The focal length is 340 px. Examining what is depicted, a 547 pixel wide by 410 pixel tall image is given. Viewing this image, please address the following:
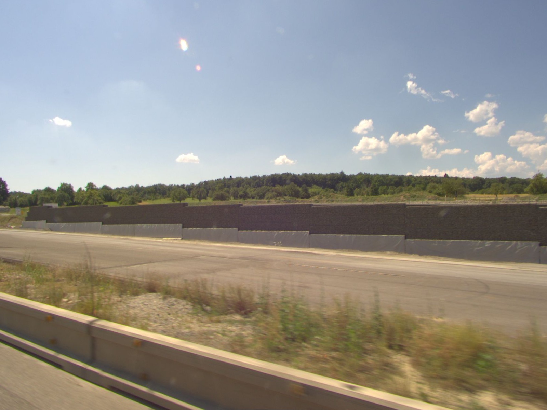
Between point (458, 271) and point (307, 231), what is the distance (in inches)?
687

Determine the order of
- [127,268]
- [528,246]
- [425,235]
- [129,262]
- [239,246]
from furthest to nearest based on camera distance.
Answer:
1. [239,246]
2. [425,235]
3. [528,246]
4. [129,262]
5. [127,268]

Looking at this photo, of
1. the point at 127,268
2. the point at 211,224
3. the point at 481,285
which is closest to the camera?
the point at 481,285

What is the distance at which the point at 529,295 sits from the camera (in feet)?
50.9

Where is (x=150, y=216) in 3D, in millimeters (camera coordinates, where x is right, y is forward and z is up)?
(-19396, 52142, -1747)

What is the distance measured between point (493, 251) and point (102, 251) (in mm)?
33280

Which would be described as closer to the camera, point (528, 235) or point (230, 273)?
point (230, 273)

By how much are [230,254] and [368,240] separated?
1455 cm

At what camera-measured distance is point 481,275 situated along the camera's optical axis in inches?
825

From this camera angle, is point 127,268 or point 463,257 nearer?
point 127,268

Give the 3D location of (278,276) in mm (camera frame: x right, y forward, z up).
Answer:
(282, 18298, -3775)

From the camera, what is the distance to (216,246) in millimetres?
35762

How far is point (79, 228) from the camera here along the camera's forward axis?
6204cm

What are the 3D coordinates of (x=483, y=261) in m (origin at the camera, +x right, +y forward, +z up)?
(17.93, 29.31, -4.64)

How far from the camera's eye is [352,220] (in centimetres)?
3551

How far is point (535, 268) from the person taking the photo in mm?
24287

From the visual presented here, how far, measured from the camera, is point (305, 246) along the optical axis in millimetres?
37852

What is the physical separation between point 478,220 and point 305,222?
1647 centimetres

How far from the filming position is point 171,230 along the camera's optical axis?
4919 cm

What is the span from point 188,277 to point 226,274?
2.11 m

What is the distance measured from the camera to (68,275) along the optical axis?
12491 millimetres

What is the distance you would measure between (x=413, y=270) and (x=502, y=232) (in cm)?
1219

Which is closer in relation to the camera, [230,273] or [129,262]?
[230,273]
